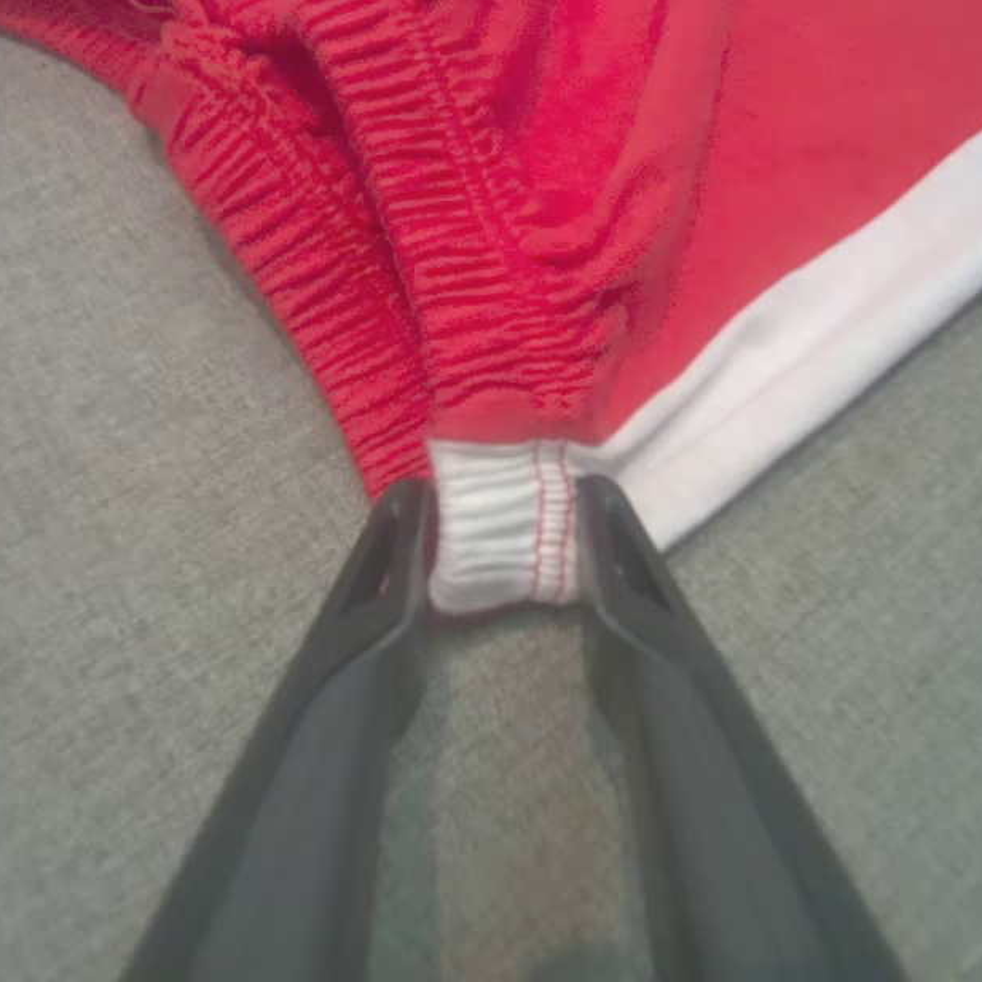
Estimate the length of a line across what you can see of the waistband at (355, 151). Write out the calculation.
Real span ≈ 4.7 cm
Edges: (231, 254), (475, 54)
Span in pixels = √((475 - 231)² + (254 - 54)²) = 315 px
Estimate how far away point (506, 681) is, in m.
0.099
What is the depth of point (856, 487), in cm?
11.4
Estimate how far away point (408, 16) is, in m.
0.111
